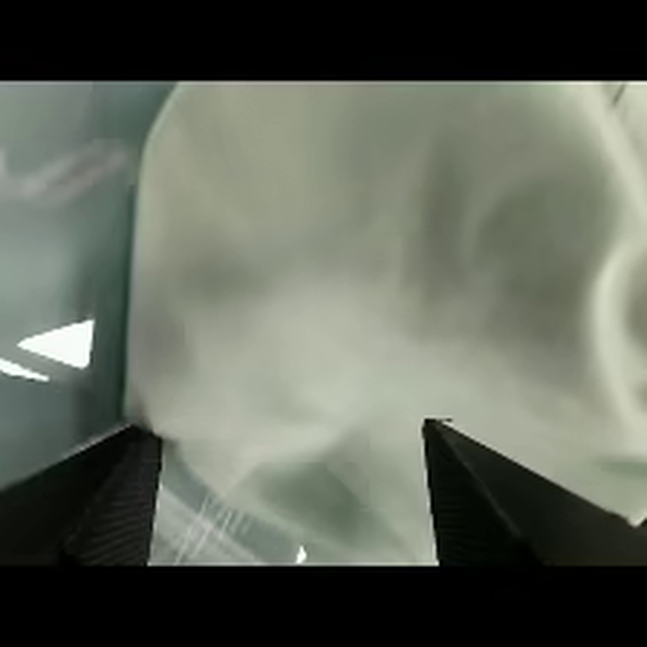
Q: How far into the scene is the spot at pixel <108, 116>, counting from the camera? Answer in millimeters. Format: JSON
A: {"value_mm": 127}
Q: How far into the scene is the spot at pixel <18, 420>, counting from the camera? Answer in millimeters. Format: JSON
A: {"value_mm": 137}
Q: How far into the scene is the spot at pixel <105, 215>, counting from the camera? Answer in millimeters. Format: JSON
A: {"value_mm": 135}
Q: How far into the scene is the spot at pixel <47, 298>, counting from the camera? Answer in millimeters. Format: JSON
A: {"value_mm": 132}
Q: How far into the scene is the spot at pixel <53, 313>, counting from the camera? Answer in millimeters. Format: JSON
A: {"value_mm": 134}
